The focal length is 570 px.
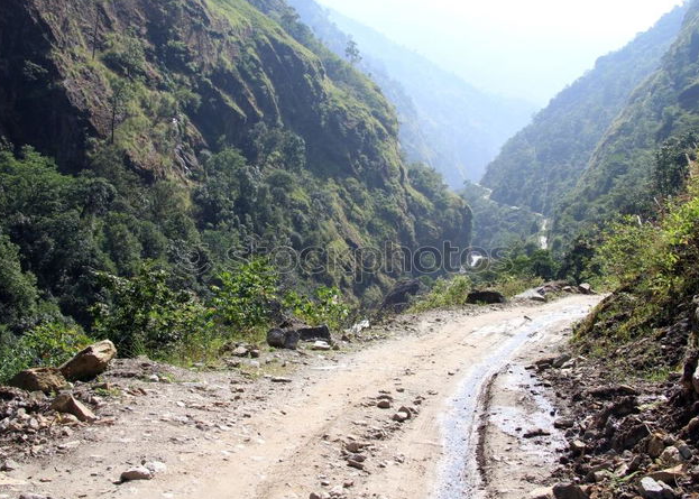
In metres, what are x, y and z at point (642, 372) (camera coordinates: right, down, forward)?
(3.39, 1.43, 6.65)

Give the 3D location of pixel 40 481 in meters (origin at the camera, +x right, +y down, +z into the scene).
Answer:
(-2.26, 1.70, 4.15)

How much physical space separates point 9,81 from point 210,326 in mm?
57552

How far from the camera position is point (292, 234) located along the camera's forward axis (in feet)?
245

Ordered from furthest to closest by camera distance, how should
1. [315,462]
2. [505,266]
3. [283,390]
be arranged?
[505,266], [283,390], [315,462]

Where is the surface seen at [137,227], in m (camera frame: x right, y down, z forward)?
(-19.40, -2.04, 52.41)

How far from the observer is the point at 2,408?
5139mm

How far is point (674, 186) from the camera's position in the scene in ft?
175

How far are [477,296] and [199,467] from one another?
15235mm

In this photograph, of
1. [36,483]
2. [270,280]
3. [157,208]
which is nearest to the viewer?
[36,483]

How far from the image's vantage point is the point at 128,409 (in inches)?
223

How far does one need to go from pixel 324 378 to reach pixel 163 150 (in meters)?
62.4

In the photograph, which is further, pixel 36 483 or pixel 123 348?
pixel 123 348

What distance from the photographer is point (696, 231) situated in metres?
7.17

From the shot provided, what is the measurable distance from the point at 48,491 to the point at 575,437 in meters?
4.61

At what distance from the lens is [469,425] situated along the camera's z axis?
6511 millimetres

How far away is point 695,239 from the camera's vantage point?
23.7 feet

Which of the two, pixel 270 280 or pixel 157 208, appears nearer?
pixel 270 280

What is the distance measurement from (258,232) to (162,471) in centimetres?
6646

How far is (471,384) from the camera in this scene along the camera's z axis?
8578 mm

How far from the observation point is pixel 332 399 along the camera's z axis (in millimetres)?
7079

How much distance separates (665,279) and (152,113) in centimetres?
6827

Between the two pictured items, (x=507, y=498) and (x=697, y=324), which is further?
(x=697, y=324)
